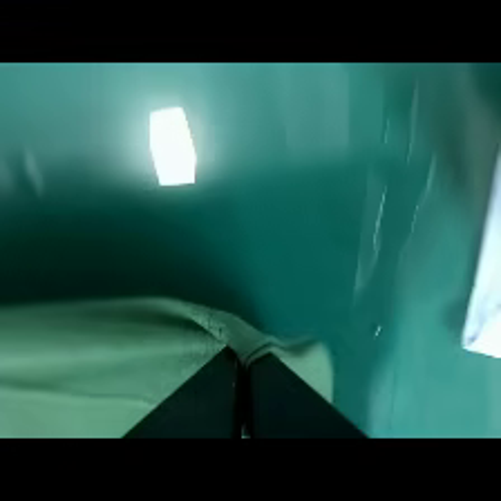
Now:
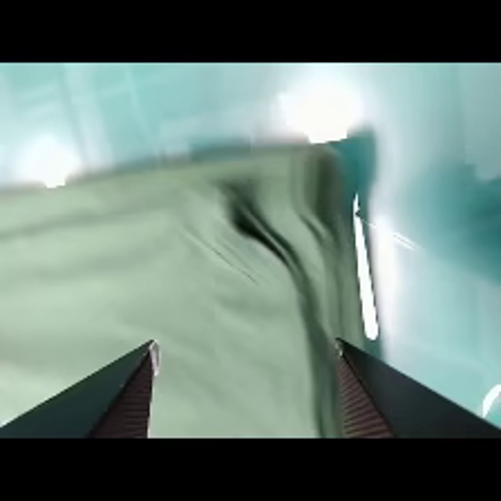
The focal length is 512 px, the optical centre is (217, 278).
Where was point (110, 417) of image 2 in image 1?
on the gripper
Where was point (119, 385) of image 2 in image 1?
on the gripper
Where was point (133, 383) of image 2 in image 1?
on the gripper
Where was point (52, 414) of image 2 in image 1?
on the gripper
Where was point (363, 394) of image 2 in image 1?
on the gripper
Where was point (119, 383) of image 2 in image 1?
on the gripper
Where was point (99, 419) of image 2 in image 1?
on the gripper
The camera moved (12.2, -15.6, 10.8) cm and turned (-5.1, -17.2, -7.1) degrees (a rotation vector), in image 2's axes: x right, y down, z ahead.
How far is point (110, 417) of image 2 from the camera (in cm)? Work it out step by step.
Match in image 1: it moves with the camera, so can't triangulate
Depth by eye ≈ 12.6 cm
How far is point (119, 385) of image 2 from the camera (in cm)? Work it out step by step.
Match in image 1: it moves with the camera, so can't triangulate
Depth by eye ≈ 13.4 cm
